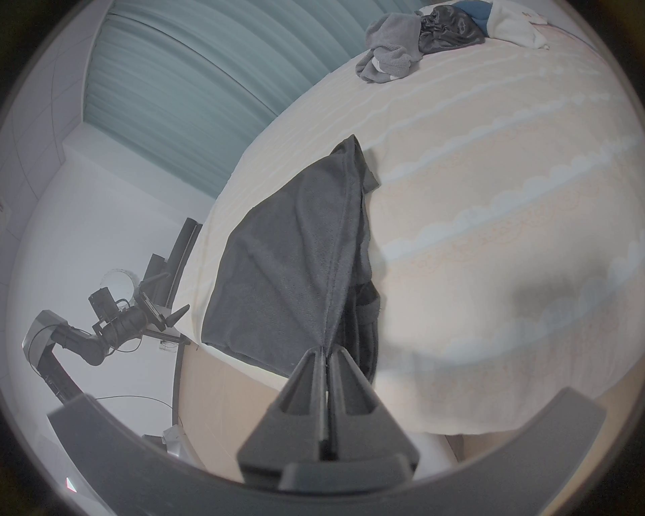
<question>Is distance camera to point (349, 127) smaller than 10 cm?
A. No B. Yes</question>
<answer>A</answer>
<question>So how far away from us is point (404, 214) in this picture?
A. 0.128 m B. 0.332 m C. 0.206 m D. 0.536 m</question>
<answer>A</answer>
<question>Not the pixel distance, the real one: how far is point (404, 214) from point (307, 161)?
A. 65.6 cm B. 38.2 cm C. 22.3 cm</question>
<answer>C</answer>
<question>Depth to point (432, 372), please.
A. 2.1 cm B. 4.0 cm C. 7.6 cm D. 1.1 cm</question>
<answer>C</answer>
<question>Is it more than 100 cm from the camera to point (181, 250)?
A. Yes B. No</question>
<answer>A</answer>
